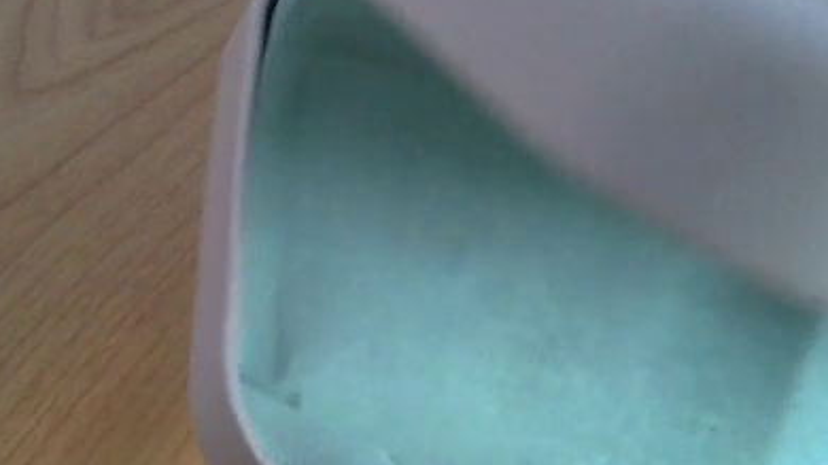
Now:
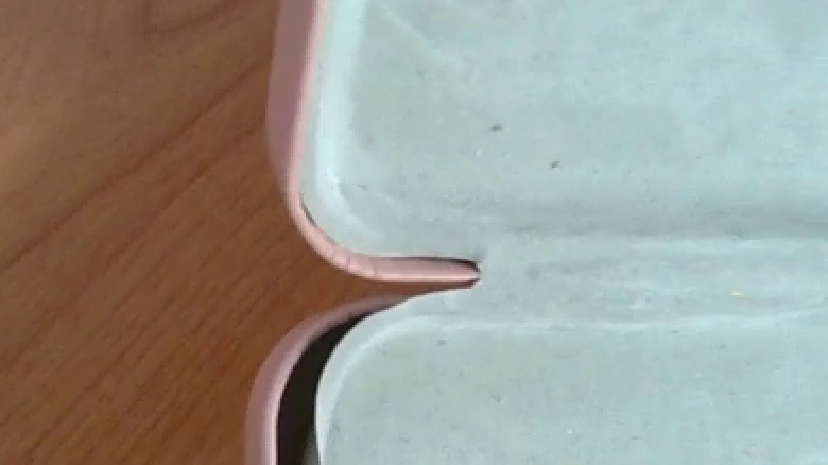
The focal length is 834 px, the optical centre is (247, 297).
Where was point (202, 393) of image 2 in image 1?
[80, 397]
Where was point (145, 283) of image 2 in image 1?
[22, 300]
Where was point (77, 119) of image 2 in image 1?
out of view
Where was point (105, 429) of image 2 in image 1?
out of view
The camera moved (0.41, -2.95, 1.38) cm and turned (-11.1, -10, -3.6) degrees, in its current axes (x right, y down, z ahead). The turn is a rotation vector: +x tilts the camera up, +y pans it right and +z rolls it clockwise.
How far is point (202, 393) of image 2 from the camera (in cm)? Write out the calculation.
Match in image 1: (80, 397)
Lens distortion: small
Without the rotation = (80, 397) rotated by (11.1, 10, 3.6) degrees = (228, 228)
Disparity in y = 228 - 393 = -165 px
Pixels from centre = 228 - 297 = -69 px
Depth = (focal length * move down - pixels from centre * move ahead) / disparity = (834 * (-2.95) - (-69) * 1.38) / (-165) = (-2460.3 - (-95.22)) / (-165) = -2365.08 / (-165) = 14.3 cm
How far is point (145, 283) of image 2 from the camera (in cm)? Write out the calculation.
Match in image 1: (22, 300)
Lens distortion: small
Without the rotation = (22, 300) rotated by (11.1, 10, 3.6) degrees = (175, 129)
Disparity in y = 129 - 283 = -154 px
Pixels from centre = 129 - 297 = -168 px
Depth = (focal length * move down - pixels from centre * move ahead) / disparity = (834 * (-2.95) - (-168) * 1.38) / (-154) = (-2460.3 - (-231.84)) / (-154) = -2228.46 / (-154) = 14.5 cm
